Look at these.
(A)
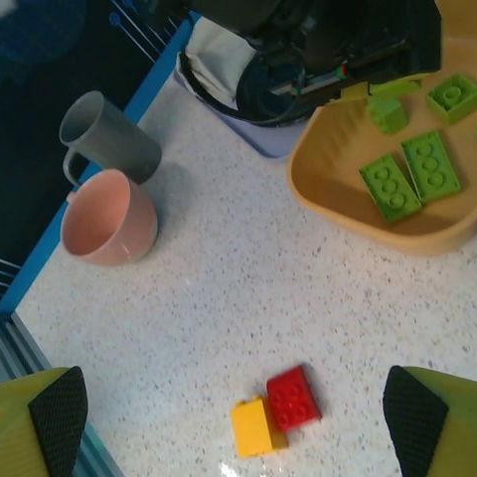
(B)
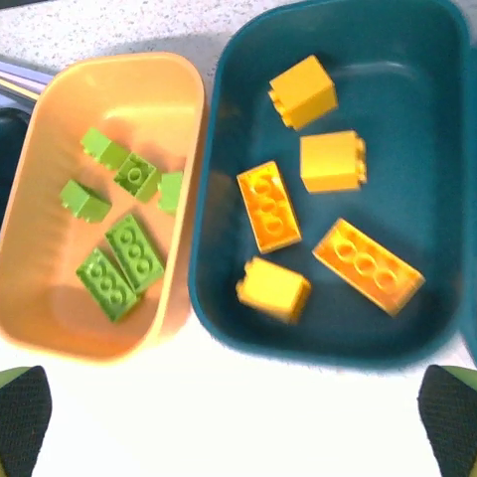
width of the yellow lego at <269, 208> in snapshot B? Approximately 3.3 centimetres.
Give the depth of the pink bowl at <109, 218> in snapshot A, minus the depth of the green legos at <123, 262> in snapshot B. 17.1 centimetres.
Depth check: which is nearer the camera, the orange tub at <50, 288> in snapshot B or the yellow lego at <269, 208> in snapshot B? The yellow lego.
